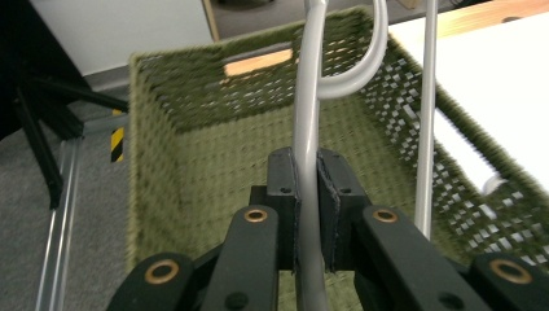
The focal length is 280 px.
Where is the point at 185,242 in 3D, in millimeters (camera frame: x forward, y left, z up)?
(276, 87, -87)

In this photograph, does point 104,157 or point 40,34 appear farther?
point 104,157

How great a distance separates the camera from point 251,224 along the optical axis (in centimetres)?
6.9

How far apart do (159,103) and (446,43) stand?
1.465ft

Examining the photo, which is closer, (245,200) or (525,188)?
(525,188)

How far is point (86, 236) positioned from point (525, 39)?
4.050ft

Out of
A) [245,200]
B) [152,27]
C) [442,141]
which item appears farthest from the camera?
[152,27]

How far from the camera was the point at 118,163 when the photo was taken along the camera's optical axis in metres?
1.114

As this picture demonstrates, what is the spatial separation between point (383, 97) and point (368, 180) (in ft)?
0.315

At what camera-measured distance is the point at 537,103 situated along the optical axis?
366 millimetres

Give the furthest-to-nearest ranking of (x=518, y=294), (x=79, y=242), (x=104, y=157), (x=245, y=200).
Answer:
1. (x=104, y=157)
2. (x=79, y=242)
3. (x=245, y=200)
4. (x=518, y=294)

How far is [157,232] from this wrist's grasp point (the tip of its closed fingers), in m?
0.147

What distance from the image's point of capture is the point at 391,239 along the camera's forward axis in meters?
0.063

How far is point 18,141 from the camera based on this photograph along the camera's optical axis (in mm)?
1208

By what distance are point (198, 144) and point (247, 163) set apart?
0.236 ft

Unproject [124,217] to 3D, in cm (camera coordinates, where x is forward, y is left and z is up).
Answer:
(97.4, 51.8, -21.7)

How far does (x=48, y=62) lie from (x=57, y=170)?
0.392 metres

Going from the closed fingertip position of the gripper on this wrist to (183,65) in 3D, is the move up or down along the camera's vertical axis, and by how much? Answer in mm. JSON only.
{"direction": "up", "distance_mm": 104}

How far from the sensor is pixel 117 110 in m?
1.249

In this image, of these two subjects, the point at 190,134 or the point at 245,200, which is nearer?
the point at 245,200

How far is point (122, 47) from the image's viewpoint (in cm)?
123.7

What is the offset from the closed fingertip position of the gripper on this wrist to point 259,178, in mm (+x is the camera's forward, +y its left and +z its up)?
(205, 26, -20)

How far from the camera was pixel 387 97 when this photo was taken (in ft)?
1.018

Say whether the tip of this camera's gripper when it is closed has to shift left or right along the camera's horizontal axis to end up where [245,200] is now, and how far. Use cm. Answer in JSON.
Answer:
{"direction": "left", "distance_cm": 4.1}

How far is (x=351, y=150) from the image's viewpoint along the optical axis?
1.090ft

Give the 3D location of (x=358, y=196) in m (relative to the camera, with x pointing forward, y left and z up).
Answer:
(0.077, -0.023, -0.011)

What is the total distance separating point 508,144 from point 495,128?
25 mm
